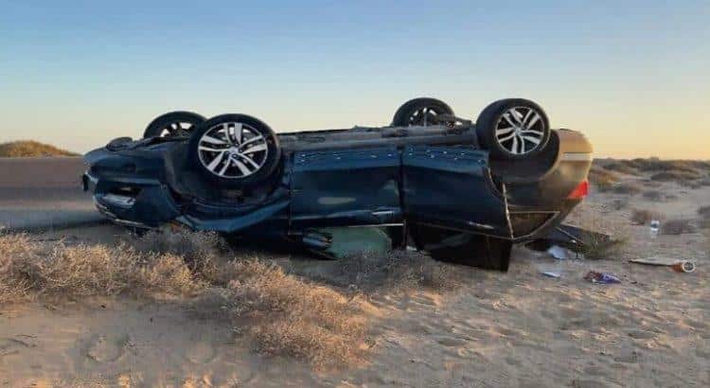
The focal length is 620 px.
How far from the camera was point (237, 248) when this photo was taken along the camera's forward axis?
6.57m

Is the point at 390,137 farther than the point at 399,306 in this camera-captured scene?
Yes

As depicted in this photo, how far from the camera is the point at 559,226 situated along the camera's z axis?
7945 millimetres

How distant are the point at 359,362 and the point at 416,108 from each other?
5.81m

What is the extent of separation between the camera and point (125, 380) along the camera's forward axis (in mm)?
3377

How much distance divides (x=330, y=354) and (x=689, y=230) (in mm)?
8961

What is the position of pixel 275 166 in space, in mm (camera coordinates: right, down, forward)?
(-807, -282, 6293)

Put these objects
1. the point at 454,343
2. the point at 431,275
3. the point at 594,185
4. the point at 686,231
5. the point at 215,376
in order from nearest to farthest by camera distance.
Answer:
the point at 215,376 → the point at 454,343 → the point at 431,275 → the point at 686,231 → the point at 594,185

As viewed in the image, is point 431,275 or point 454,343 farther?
point 431,275

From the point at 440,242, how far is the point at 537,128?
1.56m

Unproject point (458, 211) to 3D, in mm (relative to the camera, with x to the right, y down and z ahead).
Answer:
(1004, 170, 6047)

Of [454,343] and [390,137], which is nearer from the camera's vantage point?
[454,343]

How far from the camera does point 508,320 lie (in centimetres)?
510

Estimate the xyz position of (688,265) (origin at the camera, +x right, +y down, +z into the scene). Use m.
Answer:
(3.95, 0.85, 7.39)

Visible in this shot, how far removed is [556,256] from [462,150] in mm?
2448

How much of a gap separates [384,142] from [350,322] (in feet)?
8.79

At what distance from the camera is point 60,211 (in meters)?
9.77

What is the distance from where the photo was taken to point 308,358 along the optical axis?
3.78 meters

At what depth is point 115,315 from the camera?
4156 mm

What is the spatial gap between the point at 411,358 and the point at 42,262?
261 cm

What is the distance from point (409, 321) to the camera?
4.81m

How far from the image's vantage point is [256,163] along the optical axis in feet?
20.7

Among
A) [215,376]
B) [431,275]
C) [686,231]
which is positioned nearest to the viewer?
[215,376]
